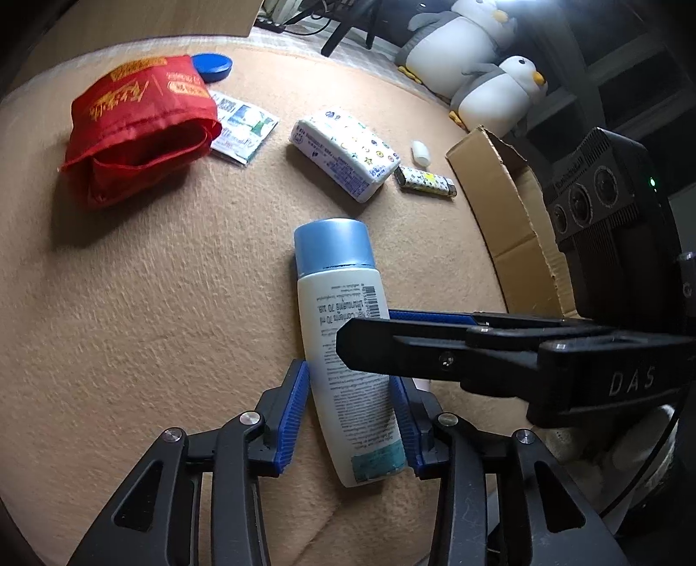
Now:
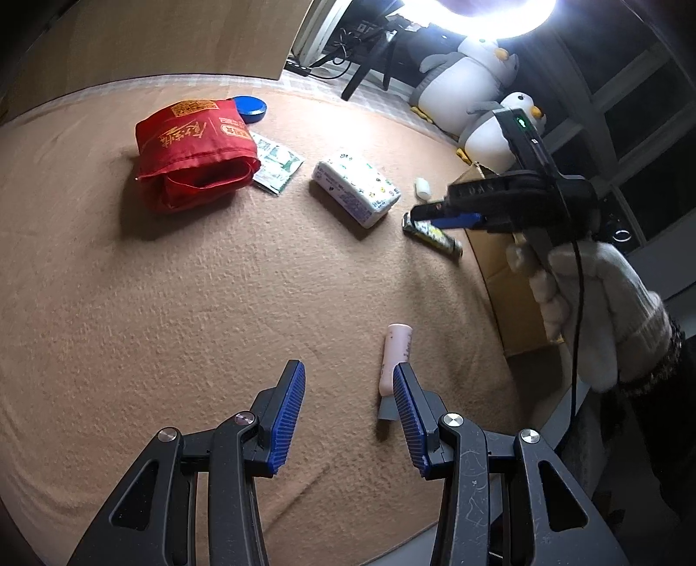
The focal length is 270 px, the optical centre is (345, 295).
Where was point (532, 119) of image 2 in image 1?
[534, 84]
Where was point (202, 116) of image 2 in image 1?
[144, 75]
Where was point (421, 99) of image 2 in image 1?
[409, 58]
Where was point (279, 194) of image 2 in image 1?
[247, 164]
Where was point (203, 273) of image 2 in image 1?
[151, 284]
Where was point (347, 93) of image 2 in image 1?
[327, 49]
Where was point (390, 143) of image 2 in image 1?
[379, 102]
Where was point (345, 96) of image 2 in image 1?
[325, 52]
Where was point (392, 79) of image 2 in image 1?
[376, 38]
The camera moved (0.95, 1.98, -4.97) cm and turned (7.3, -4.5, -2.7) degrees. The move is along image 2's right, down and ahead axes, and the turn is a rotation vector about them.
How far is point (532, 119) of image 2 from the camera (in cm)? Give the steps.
Same point in image 1: (534, 84)
Lens distortion: too large to triangulate
Depth by eye ≈ 32.5 cm
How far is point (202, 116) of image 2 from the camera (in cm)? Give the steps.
Same point in image 1: (144, 75)
Lens distortion: too large to triangulate
Depth by eye ≈ 15.6 cm
